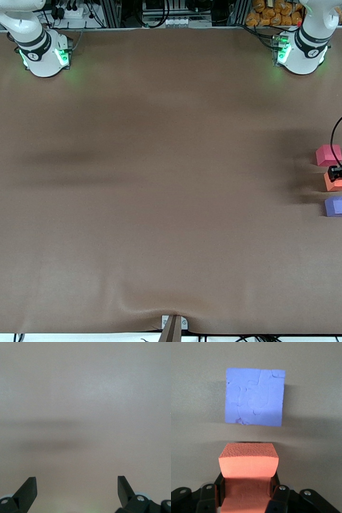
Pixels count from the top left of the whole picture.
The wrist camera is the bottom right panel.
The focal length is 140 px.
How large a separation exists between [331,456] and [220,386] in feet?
0.654

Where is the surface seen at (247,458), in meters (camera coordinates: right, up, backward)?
(-0.009, -0.031, -0.138)

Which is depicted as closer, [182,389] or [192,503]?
[192,503]

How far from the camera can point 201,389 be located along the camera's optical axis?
0.208 meters

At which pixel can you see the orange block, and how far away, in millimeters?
[248, 465], 139 millimeters

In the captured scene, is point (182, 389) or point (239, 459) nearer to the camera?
point (239, 459)

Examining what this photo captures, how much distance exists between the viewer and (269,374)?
14.3 cm

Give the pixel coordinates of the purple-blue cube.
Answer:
(255, 396)

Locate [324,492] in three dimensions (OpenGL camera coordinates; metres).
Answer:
(0.110, -0.104, -0.217)

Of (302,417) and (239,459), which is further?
(302,417)

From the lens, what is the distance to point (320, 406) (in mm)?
201

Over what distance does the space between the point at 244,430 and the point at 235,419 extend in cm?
6.3

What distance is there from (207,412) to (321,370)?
177 mm

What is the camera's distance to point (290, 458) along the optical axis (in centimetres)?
21.3

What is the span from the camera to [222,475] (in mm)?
139

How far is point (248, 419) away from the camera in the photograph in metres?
0.150

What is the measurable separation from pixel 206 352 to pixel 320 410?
0.188m

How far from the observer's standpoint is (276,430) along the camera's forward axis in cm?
20.9

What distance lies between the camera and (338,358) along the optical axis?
192mm
